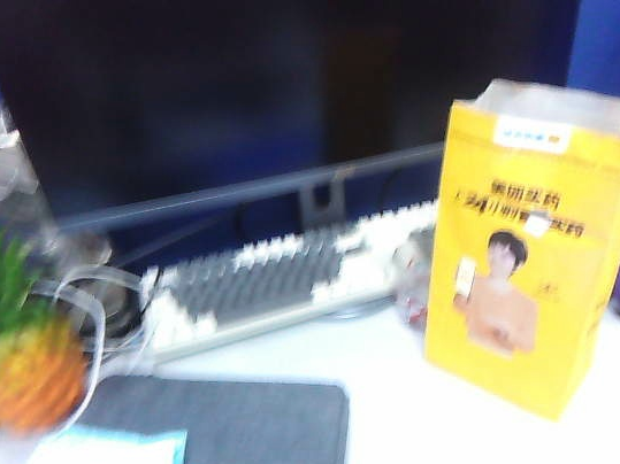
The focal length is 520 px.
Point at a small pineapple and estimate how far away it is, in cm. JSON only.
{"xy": [30, 361], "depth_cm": 49.0}
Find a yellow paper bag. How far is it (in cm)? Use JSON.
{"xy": [544, 169], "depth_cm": 39.9}
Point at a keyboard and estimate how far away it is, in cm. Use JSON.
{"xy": [209, 301], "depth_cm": 63.9}
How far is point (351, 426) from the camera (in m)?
0.519
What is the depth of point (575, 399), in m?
0.530
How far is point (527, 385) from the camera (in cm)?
50.4
